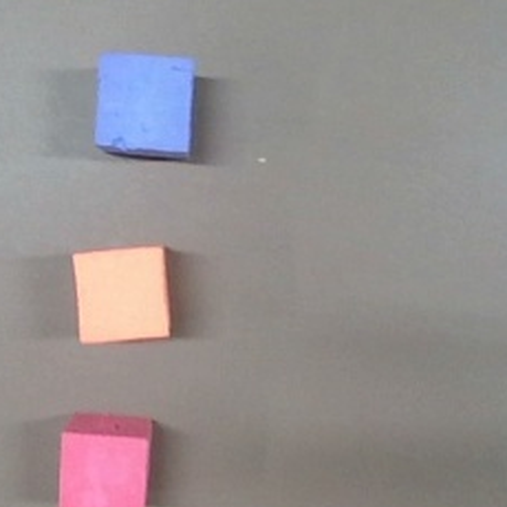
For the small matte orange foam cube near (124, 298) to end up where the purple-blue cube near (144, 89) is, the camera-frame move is 1.3 centimeters right, 13.5 centimeters up and 0.7 centimeters back.
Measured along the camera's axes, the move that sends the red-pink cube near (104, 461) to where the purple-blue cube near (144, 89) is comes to 3.0 centimeters right, 24.6 centimeters up and 4.3 centimeters back.
